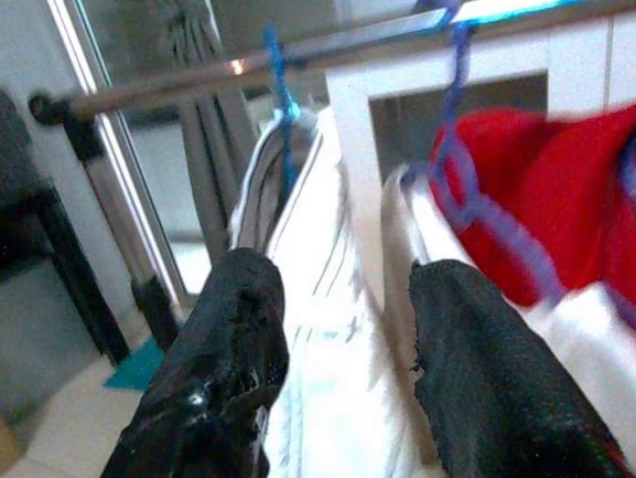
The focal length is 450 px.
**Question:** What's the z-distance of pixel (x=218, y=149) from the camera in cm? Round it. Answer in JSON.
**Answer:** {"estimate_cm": 105}

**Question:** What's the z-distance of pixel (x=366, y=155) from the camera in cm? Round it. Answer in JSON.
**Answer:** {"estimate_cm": 73}

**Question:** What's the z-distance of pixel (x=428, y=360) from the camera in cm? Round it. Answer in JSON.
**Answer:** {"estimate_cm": 9}

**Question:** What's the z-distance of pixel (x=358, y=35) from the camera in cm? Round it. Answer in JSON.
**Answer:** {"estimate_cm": 20}

